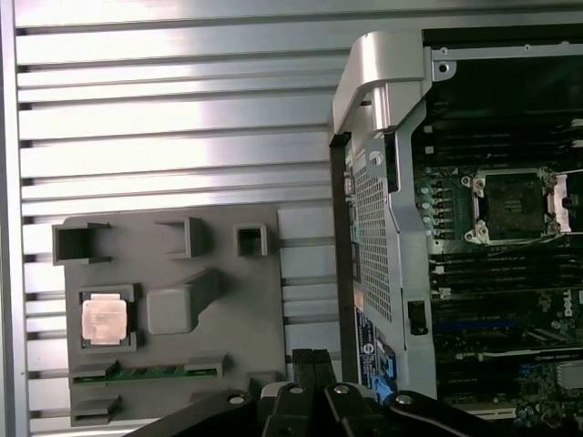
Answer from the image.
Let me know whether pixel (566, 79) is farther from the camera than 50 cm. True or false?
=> false
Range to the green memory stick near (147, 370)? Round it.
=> 35 cm
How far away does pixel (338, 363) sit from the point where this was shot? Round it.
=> 37 cm
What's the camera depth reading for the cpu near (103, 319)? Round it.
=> 35 cm
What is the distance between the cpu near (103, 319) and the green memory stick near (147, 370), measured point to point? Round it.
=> 7 cm
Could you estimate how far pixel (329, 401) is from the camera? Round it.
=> 11 cm
